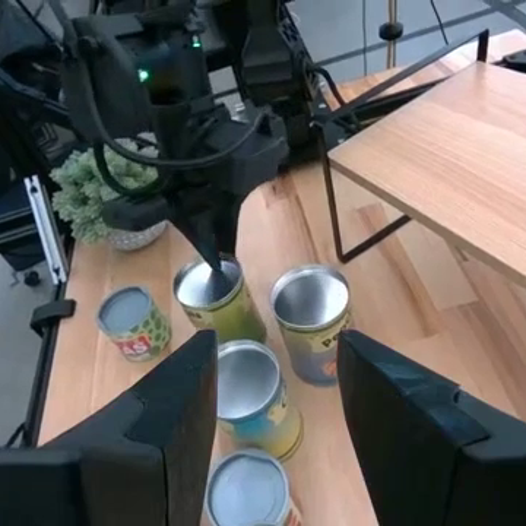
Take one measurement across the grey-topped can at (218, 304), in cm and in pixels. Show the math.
Physical size ≈ 6.1 cm
Edge pixels: (188, 317), (249, 293)
Size in pixels = sqrt((249 - 188)^2 + (317 - 293)^2) = 66 px
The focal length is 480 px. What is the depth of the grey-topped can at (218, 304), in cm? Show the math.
Depth = focal length * physical size / size in pixels = 480 * 6.1 / 66 = 44.4 cm
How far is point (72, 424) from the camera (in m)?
0.499
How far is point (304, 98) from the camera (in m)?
0.639
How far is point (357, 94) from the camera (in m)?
0.763
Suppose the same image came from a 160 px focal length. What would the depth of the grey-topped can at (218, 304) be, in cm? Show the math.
Depth = focal length * physical size / size in pixels = 160 * 6.1 / 66 = 14.8 cm
